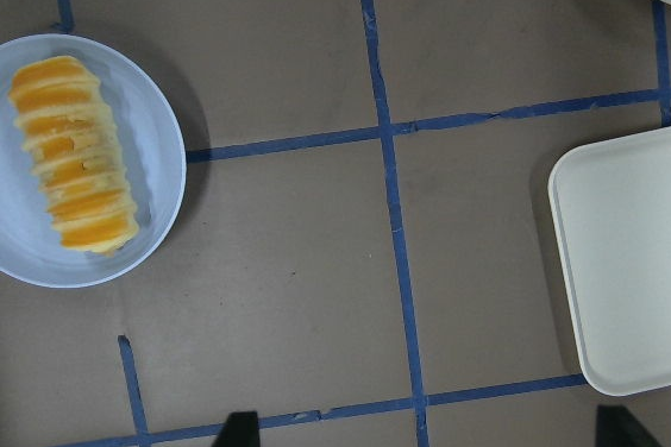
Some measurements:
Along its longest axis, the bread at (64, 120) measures 15.3 cm.
